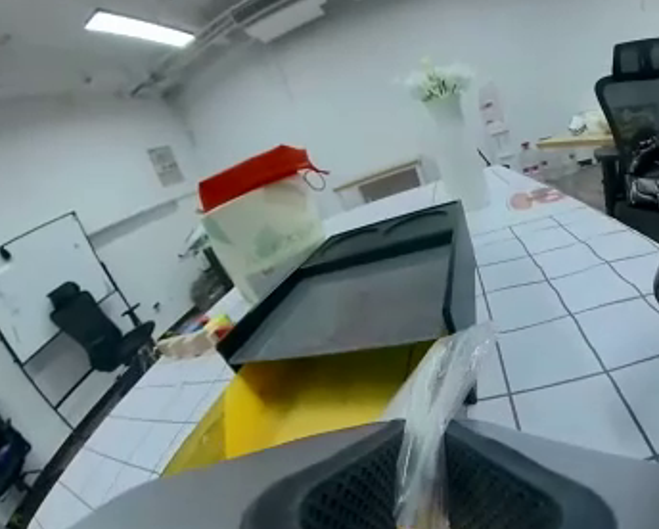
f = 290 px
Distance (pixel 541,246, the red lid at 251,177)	0.4 m
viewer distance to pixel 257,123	4.1 m
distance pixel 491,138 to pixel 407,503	3.9 m
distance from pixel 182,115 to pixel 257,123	1.4 m
